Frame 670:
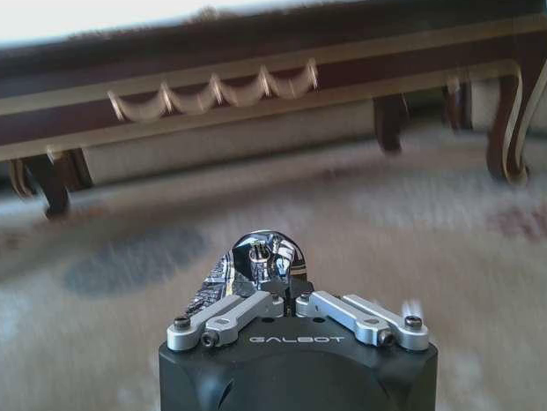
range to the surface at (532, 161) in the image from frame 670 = 1157 mm
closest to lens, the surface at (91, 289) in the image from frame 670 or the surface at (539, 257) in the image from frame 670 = the surface at (539, 257) in the image from frame 670
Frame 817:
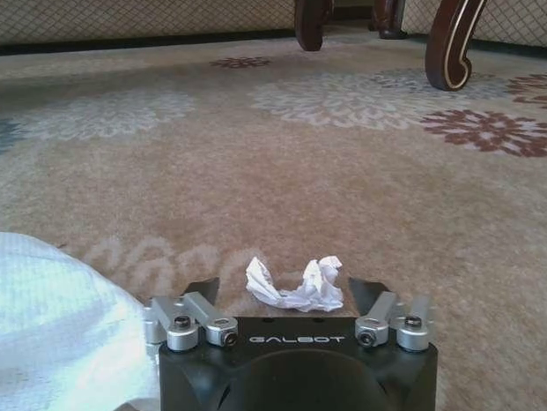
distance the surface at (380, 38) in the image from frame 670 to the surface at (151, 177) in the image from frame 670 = 1514 mm
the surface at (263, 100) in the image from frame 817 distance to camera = 716 mm
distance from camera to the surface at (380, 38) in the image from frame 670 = 779 mm
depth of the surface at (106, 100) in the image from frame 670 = 724 mm
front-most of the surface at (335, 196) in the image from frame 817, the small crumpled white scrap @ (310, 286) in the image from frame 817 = the small crumpled white scrap @ (310, 286) in the image from frame 817
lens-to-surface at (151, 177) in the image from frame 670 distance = 1949 mm
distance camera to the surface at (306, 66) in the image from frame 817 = 1036 mm
